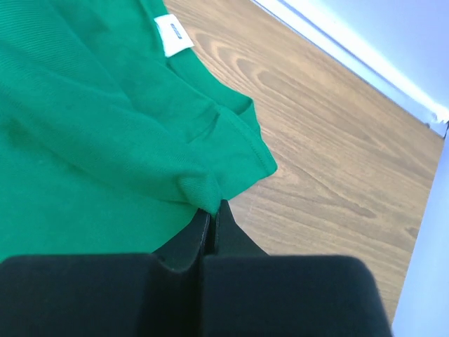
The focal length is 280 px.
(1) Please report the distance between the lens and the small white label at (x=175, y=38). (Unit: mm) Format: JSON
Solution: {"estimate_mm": 225}
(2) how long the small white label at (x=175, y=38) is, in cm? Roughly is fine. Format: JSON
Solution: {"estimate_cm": 3}
